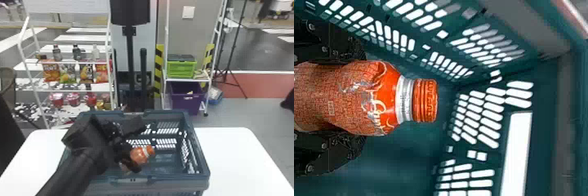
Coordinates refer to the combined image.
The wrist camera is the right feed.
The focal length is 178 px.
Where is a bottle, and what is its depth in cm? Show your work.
Position in the image: (338, 98)
Opposite edges: (359, 60), (359, 135)
Size in the image = 135 - 60 = 75 px
Physical size ≈ 6.1 cm
Distance = focal length × physical size / size in the image = 178 × 6.1 / 75 = 14.5 cm
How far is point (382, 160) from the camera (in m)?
0.316
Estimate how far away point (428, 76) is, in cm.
37.4
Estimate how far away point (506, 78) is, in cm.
28.4
